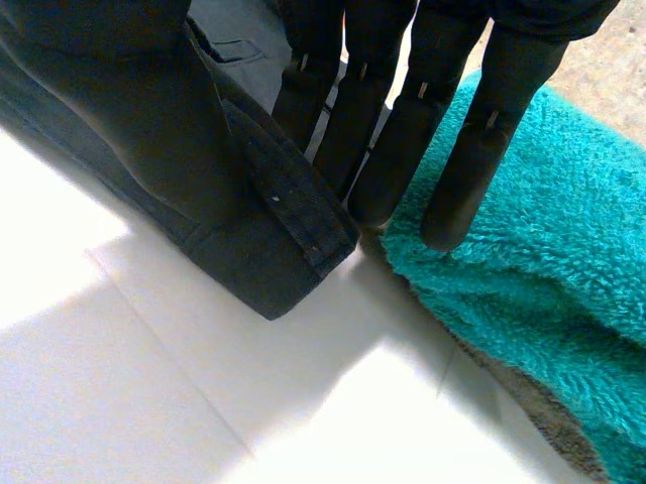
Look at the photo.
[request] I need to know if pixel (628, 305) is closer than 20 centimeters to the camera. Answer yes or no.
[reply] yes
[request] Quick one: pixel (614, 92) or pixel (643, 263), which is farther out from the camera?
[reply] pixel (614, 92)
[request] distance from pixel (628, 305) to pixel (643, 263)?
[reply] 1.2 centimeters
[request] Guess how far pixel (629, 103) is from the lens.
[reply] 47.4 centimeters
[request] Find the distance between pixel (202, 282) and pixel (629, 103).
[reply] 56.7 centimeters
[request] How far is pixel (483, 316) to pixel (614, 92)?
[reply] 50.2 centimeters
